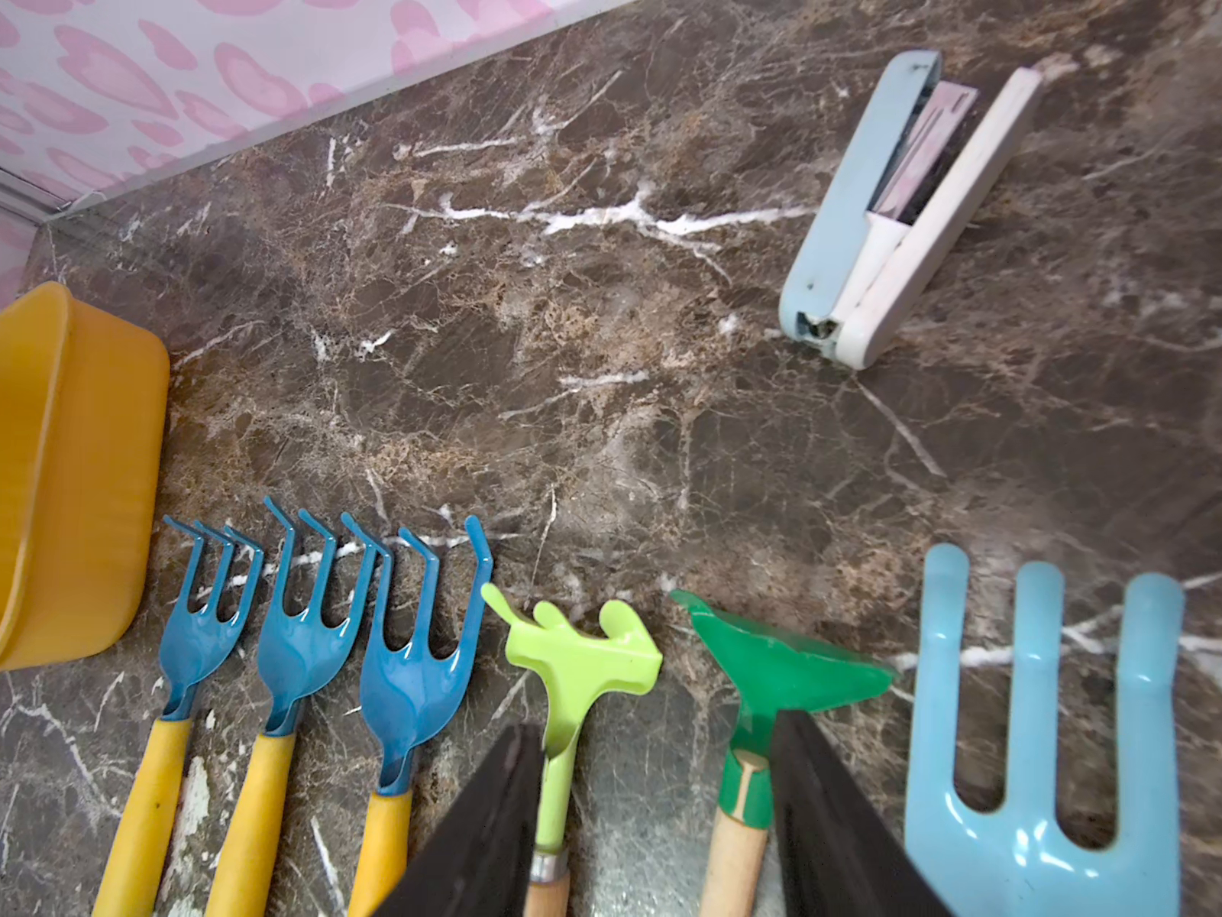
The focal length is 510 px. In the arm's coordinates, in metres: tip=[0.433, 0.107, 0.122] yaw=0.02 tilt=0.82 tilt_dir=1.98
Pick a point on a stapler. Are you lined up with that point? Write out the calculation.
Stapler: at (868, 259)
Going straight down, the gripper lands at: (763, 691)
Error right in the image ~ 0.049 m
Error up in the image ~ 0.135 m
Image right, in the arm's axes = (cos(yaw), sin(yaw)) = (cos(0.02), sin(0.02)) = (1.000, 0.020)
Image up, in the arm's axes = (-sin(yaw), cos(yaw)) = (-0.020, 1.000)
Move = error right * image right + error up * image up = 0.049 * (1.000, 0.020) + 0.135 * (-0.020, 1.000) = (0.046, 0.136) m
Goal = tip + move = (0.433, 0.107) + (0.046, 0.136) = (0.479, 0.243) m
Distance to move = sqrt(0.046**2 + 0.136**2) = 0.144 m
Lined up (within 0.02 m)? 0.144 >= 0.02, so no
